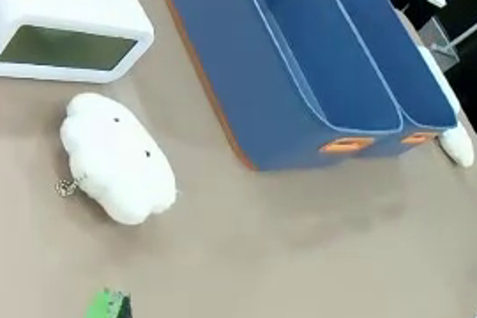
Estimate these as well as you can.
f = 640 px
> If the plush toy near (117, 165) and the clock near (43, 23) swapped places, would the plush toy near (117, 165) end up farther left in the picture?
yes
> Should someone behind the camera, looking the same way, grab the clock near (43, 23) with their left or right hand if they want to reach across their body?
right
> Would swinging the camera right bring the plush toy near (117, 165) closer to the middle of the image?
no
